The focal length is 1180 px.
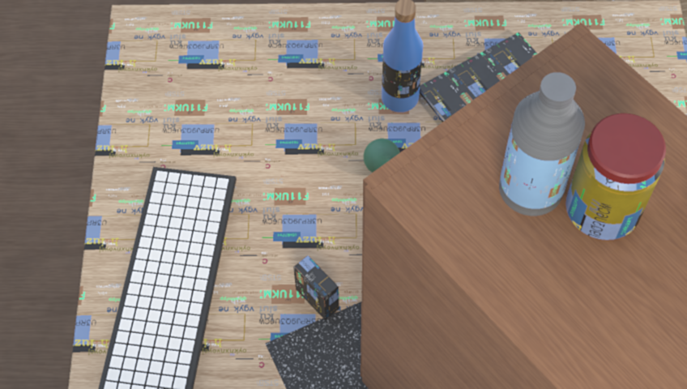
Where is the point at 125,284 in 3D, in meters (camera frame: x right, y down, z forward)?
(-0.318, 0.131, 1.724)

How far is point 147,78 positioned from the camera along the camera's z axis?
1.915 m

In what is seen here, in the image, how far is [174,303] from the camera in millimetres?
1705

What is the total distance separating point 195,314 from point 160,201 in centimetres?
19.5

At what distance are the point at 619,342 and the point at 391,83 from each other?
810 millimetres

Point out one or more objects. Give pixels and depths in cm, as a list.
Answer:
- ball (379, 153): 177.9 cm
- bottle (402, 61): 175.8 cm

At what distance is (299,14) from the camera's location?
1.975 metres

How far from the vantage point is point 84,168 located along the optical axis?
9.541 feet

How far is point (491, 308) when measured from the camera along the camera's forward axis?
1.107m

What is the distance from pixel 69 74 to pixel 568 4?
4.985 feet

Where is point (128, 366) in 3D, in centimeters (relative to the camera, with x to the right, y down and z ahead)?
(-30.2, 24.2, 165.9)

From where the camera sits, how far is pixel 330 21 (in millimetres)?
1967

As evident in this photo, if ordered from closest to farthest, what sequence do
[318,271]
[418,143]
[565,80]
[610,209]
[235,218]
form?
[565,80]
[610,209]
[418,143]
[318,271]
[235,218]

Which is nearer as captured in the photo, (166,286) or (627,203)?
(627,203)

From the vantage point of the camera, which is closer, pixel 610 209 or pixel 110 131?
pixel 610 209

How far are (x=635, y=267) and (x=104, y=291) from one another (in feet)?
2.880

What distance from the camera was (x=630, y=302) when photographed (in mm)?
1108

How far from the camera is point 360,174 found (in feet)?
5.988
